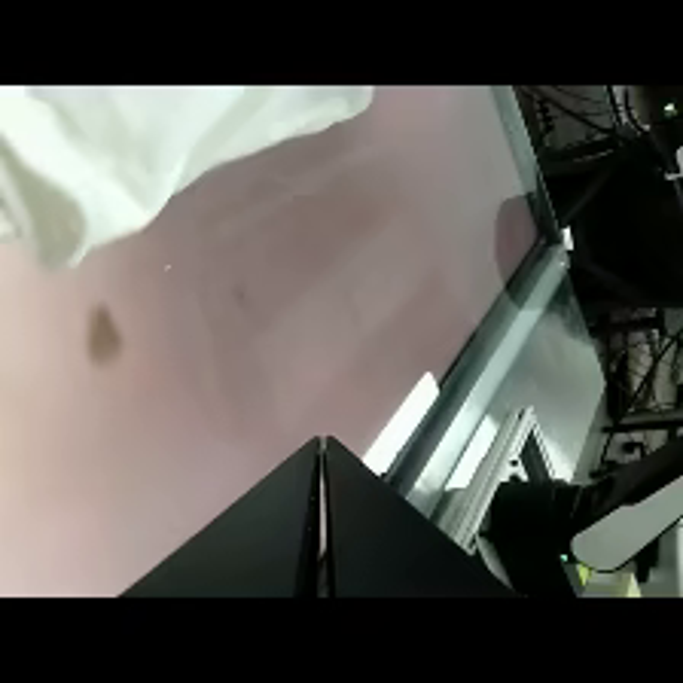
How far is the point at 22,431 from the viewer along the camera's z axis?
0.429m

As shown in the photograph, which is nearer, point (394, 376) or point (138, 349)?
point (138, 349)

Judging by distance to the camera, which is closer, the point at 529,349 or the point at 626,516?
the point at 626,516

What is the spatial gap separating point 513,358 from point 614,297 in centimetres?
107.8

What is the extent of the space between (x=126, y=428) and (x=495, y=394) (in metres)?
0.576

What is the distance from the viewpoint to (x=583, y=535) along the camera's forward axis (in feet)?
2.536

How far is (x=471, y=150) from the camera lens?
98.5 centimetres

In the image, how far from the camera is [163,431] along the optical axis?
514mm

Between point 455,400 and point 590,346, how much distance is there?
50.8 centimetres

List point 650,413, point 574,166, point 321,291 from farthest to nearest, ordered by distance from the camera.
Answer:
point 650,413, point 574,166, point 321,291

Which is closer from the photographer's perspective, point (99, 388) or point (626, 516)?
point (99, 388)

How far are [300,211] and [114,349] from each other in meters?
0.257

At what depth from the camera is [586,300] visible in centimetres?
199.5

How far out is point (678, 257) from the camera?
5.885 ft

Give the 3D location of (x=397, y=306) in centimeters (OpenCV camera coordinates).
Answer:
(8.7, -5.1, 80.4)

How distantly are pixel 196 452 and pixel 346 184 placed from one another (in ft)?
1.114

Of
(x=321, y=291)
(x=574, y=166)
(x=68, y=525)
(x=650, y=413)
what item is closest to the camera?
(x=68, y=525)

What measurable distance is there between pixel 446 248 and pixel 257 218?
0.353 metres

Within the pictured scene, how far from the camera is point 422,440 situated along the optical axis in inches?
31.72

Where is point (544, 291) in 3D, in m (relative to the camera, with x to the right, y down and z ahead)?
(0.347, -0.095, 1.125)

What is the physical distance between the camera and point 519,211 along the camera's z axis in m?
1.108

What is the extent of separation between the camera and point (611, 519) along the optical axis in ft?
2.483

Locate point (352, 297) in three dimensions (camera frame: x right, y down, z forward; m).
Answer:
(0.034, -0.056, 0.732)
